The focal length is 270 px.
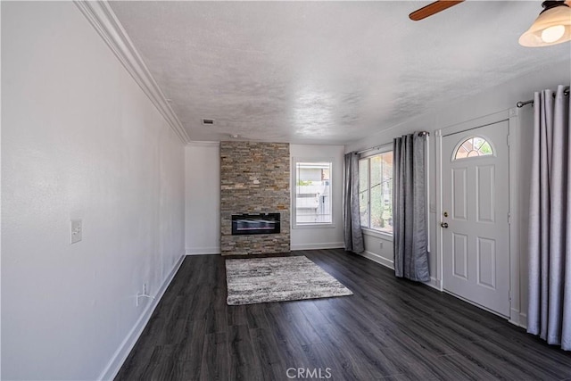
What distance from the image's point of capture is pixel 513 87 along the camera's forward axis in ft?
9.45

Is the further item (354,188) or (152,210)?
(354,188)

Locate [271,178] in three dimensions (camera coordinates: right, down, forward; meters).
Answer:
(-0.32, -0.29, 6.34)

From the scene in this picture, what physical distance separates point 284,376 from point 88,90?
7.73ft

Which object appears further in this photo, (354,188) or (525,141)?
(354,188)

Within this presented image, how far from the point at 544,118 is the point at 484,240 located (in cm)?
146

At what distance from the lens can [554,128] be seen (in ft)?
7.90

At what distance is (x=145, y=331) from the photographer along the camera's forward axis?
270 cm

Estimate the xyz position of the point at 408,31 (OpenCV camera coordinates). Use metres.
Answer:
(0.88, -1.14, 1.97)

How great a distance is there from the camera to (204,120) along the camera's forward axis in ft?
14.0

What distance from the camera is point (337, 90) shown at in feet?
10.1

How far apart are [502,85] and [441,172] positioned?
125 centimetres

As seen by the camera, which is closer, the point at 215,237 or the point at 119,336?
the point at 119,336

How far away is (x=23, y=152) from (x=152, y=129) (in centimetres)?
218

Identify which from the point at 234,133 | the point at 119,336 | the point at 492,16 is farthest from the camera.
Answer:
the point at 234,133

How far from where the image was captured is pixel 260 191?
629 centimetres

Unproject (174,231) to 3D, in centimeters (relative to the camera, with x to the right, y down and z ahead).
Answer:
(-189, 70, 468)

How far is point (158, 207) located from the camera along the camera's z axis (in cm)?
348

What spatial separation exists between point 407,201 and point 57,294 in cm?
422

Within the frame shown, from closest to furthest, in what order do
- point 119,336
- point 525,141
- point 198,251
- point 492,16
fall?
point 492,16, point 119,336, point 525,141, point 198,251

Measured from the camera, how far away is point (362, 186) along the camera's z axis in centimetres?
606

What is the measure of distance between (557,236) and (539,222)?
0.59 ft

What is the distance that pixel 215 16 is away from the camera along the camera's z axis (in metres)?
1.78
